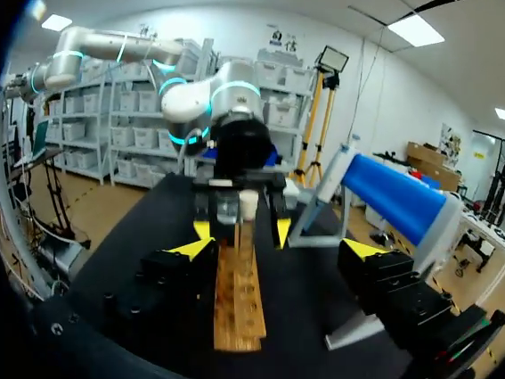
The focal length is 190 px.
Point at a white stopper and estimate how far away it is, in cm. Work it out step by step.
Location: (248, 197)
Edge pixels: (248, 190), (248, 220)
Apparent size = 220 - 190 = 30 px
Actual size ~ 3.5 cm
Depth = focal length * actual size / apparent size = 190 * 3.5 / 30 = 22.2 cm
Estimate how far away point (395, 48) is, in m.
2.049
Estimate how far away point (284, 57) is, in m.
2.085
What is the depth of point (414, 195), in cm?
19.3
